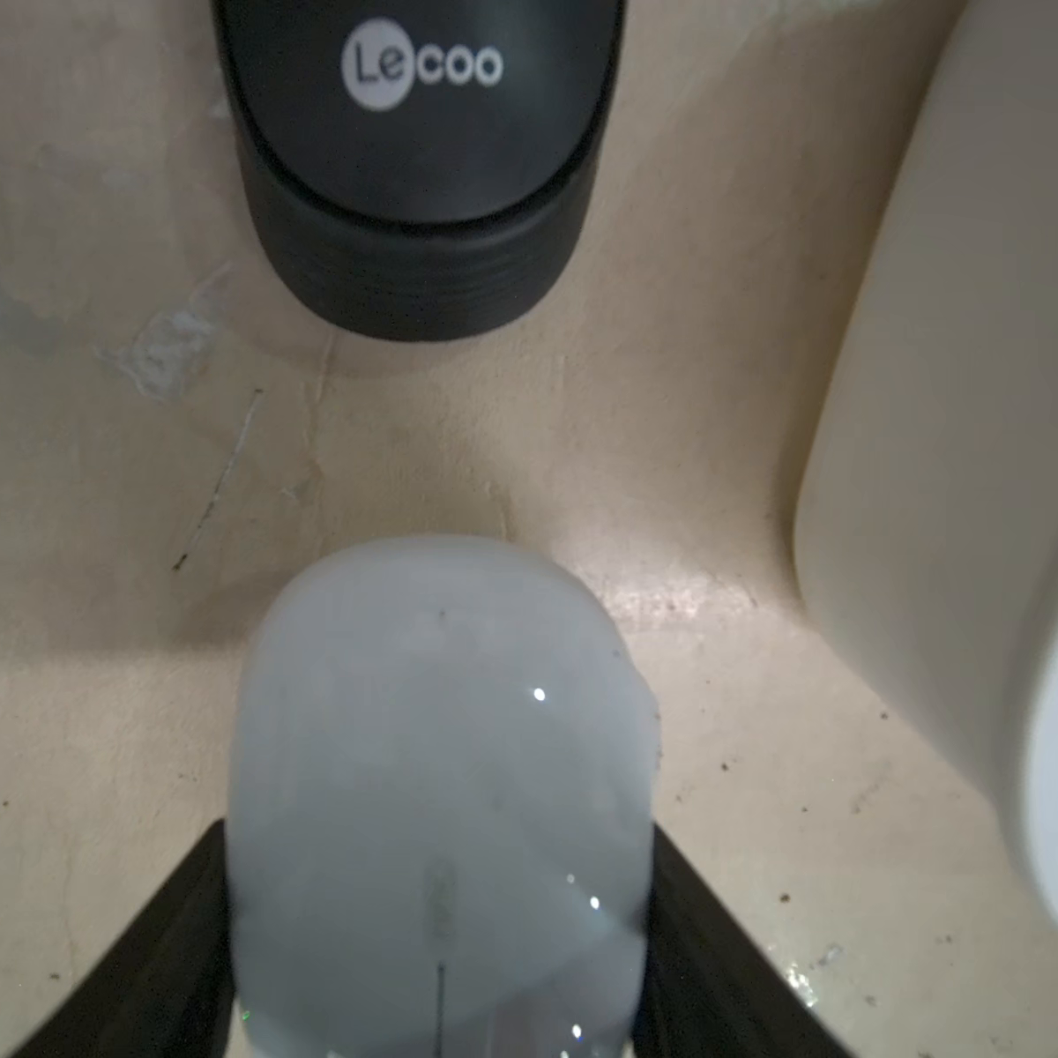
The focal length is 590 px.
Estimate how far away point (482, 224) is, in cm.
8.2
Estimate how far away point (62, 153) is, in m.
0.10
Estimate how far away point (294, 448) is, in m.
0.12
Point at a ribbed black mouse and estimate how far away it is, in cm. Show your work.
Position in the image: (422, 115)
Endpoints: (242, 170), (593, 170)
Size in pixels = 593 - 242 = 351 px
Real size ≈ 4.9 cm
Depth = focal length · real size / size in pixels = 590 · 4.9 / 351 = 8.2 cm
